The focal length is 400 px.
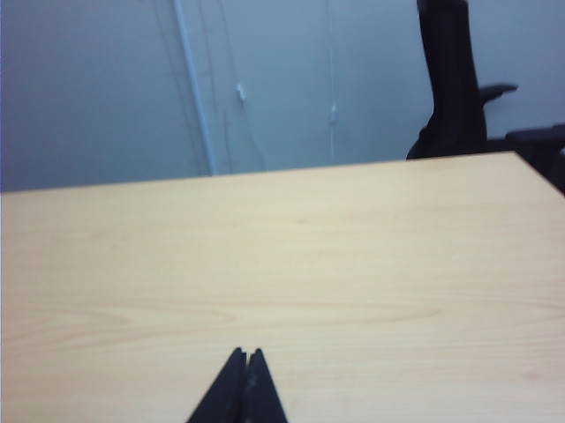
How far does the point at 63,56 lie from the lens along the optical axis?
1890 mm

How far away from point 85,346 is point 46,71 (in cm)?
197.7

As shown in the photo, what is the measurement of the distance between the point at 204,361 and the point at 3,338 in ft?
0.741

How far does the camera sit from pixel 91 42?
1854 mm

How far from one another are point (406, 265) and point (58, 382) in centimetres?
35.5

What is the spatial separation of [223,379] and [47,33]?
7.350ft

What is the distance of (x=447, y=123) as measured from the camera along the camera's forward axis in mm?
1278

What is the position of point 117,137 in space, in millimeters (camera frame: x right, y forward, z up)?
(-865, 2055, 374)

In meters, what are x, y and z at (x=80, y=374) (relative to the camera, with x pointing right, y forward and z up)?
(-0.184, 0.358, -0.146)

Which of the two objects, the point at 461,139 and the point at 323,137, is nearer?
the point at 461,139

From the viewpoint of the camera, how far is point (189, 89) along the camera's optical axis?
6.301 feet

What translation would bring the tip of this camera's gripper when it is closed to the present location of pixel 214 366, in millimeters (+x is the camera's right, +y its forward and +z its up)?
(-54, 252, -98)

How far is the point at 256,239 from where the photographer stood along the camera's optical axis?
20.96 inches

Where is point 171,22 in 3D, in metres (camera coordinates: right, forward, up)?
(-0.515, 1.794, 0.836)

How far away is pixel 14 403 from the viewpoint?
1.103ft

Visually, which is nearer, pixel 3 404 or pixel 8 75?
pixel 3 404

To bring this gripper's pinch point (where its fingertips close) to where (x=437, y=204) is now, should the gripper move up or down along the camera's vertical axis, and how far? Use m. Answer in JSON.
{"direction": "up", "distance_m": 0.045}

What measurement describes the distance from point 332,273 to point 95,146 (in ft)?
6.511

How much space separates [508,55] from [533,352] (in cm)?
177.8

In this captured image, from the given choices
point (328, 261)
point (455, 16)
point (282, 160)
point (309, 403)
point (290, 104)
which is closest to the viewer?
point (309, 403)

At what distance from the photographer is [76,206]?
70.7 centimetres

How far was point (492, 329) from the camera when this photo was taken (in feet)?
1.146

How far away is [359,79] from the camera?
72.39 inches

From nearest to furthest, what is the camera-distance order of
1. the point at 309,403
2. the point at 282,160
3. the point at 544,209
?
the point at 309,403 < the point at 544,209 < the point at 282,160

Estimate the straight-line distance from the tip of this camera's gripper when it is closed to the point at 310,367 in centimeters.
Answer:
25.8

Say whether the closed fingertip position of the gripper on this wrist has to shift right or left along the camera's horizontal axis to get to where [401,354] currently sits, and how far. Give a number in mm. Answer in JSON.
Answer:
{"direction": "right", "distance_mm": 104}

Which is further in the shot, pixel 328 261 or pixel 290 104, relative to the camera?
pixel 290 104
